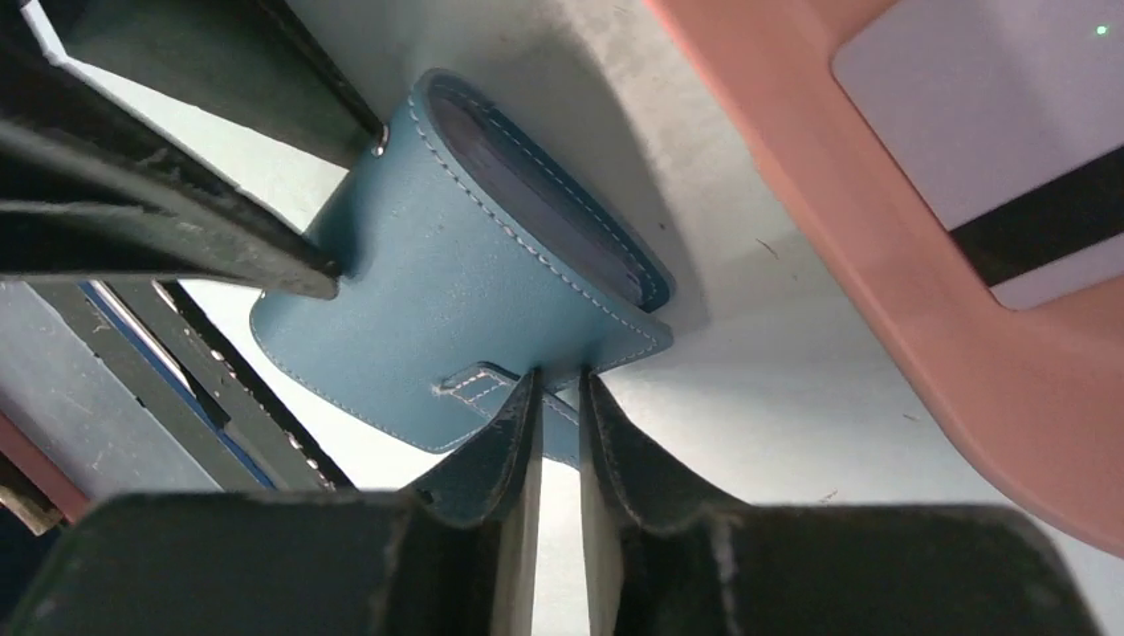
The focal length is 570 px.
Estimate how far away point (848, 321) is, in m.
0.118
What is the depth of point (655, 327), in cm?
12.8
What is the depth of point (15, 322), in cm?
36.0
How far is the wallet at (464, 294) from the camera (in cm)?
12.9
